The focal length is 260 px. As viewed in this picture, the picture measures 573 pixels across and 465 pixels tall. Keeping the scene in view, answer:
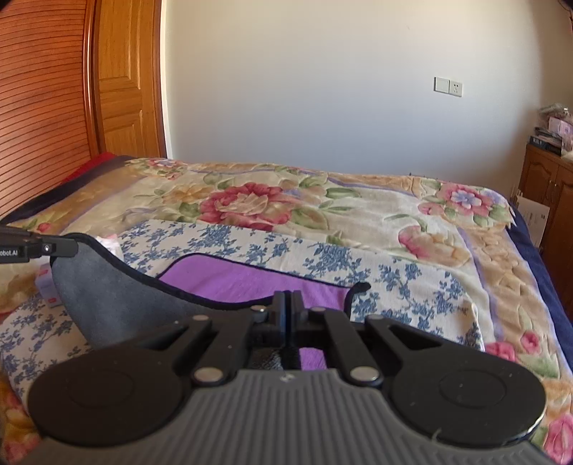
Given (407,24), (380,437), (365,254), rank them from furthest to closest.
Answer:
(407,24), (365,254), (380,437)

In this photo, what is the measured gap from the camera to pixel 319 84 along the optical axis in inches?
53.30

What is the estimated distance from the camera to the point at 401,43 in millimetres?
1080

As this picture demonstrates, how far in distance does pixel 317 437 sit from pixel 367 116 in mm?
1564

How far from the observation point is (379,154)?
56.60 inches

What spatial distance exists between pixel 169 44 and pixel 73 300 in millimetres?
2061

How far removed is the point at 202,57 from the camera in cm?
145.4

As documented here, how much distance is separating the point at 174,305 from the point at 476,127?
164.8cm

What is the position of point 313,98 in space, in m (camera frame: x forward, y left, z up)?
(1.406, -0.151, 0.797)

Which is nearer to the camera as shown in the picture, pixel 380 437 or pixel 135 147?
pixel 380 437

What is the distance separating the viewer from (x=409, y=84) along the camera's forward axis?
1.185 metres

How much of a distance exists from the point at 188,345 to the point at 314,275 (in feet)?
1.108

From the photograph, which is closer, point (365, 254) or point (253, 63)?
point (365, 254)

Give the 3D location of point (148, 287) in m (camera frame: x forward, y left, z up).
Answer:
(0.219, 0.129, -0.049)

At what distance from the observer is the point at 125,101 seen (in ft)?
4.448

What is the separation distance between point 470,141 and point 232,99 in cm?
150.0

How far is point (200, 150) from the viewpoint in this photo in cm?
182.2

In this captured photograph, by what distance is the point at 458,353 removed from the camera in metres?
0.056

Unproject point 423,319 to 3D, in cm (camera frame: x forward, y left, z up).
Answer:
(30.5, -17.9, -11.2)

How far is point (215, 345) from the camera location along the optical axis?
68 mm

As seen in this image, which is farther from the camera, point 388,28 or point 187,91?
point 187,91

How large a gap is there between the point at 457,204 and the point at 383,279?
0.462 m

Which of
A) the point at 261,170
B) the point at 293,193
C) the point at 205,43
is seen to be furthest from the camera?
the point at 205,43
